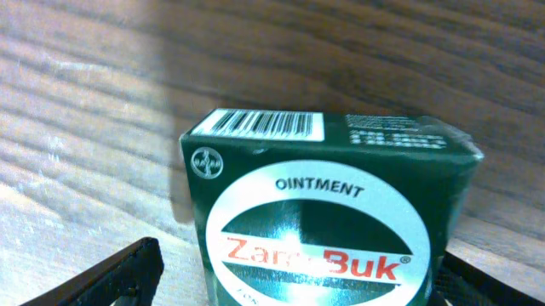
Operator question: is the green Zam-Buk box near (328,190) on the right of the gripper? Yes
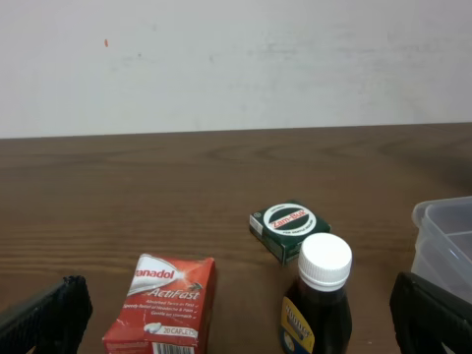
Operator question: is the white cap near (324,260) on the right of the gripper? Yes
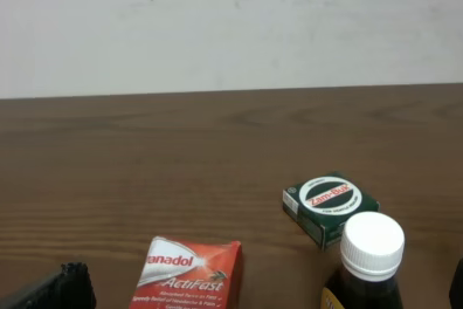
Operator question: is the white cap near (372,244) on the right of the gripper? Yes
